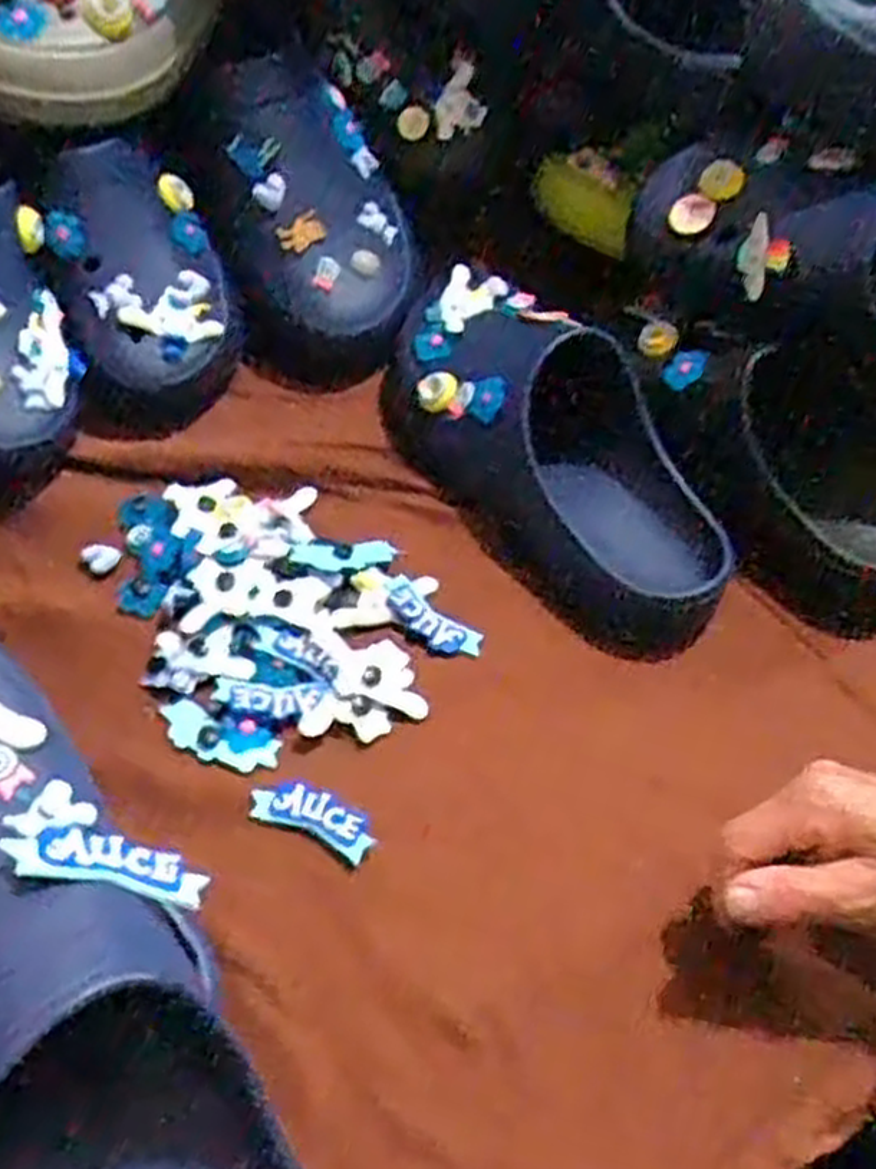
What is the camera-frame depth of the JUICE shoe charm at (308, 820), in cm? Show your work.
Opposite edges: (254, 788), (374, 847)
Actual span parallel to the image plane ≈ 6.2 cm
Span in pixels = √((374 − 254)² + (847 − 788)²) = 134 px
Focal length ≈ 1070 px
Distance = focal length × actual span / span in pixels = 1070 × 6.2 / 134 = 49.5 cm
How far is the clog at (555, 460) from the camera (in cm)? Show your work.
Opposite edges: (416, 301), (714, 613)
Actual span parallel to the image plane ≈ 24.5 cm
Span in pixels = √((714 − 416)² + (613 − 301)²) = 431 px
Distance = focal length × actual span / span in pixels = 1070 × 24.5 / 431 = 60.8 cm
